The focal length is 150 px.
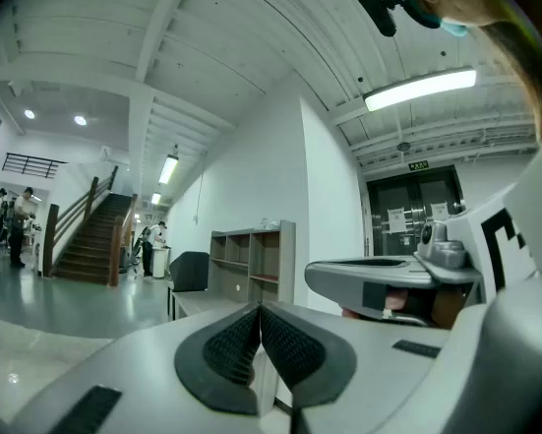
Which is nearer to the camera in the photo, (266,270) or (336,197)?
(266,270)

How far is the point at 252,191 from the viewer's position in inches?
47.99

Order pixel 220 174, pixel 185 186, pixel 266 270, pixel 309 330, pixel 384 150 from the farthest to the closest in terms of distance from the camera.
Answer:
1. pixel 185 186
2. pixel 384 150
3. pixel 220 174
4. pixel 266 270
5. pixel 309 330

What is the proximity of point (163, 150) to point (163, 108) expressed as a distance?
102.7 centimetres

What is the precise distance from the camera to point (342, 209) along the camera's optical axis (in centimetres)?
126.7

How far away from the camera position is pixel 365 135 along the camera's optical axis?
196.6 centimetres

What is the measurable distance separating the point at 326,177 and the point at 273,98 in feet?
3.231

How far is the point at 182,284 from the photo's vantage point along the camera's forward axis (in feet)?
3.866

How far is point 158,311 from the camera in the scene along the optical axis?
131.9cm

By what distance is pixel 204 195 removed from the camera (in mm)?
2066

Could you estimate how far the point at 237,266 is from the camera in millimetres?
1177

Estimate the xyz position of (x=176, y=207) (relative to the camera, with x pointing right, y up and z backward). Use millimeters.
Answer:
(-2417, 287, -3389)

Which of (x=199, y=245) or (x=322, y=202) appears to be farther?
(x=199, y=245)

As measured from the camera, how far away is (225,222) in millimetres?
1446

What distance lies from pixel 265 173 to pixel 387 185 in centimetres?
291.1

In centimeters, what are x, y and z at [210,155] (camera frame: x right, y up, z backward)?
(-94.2, 99.6, -219.4)

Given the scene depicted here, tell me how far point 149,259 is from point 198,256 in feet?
9.568

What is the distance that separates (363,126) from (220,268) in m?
2.601

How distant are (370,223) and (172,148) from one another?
3.823m

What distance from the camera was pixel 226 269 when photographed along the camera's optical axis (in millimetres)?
1280

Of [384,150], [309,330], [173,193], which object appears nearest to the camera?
[309,330]

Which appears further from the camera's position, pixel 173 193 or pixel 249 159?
pixel 173 193

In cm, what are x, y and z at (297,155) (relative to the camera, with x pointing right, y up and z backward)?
(17.7, 40.1, -95.0)
